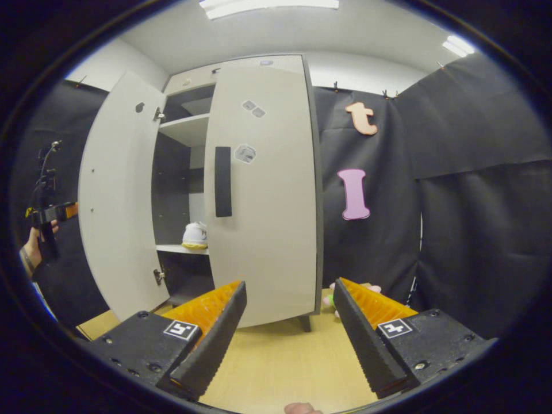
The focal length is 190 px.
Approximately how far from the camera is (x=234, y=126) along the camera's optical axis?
0.391 m

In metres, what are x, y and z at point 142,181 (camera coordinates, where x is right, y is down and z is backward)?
(-0.394, -0.088, -0.435)

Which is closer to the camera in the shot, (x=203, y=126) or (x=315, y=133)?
(x=315, y=133)

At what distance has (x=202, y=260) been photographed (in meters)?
0.711

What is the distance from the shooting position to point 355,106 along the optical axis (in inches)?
37.14

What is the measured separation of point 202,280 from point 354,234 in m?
0.802

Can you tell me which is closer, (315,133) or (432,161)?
(315,133)

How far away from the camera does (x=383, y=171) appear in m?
0.933

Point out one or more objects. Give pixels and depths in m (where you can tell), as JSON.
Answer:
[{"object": "shoe cabinet", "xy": [260, 190], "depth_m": 0.403}, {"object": "white shoe", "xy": [195, 235], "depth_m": 0.456}, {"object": "wooden floor", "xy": [283, 362]}]

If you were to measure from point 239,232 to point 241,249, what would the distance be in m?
0.047

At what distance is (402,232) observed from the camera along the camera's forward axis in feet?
2.933

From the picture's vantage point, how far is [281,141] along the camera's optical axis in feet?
1.347

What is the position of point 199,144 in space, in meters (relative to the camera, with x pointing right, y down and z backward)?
(-0.333, -0.310, -0.709)

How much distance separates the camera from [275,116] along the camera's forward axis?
407 millimetres

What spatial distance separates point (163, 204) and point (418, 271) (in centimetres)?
143.1

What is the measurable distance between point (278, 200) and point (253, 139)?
171 mm

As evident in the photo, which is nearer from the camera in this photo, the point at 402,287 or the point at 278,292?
the point at 278,292

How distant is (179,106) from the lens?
554mm
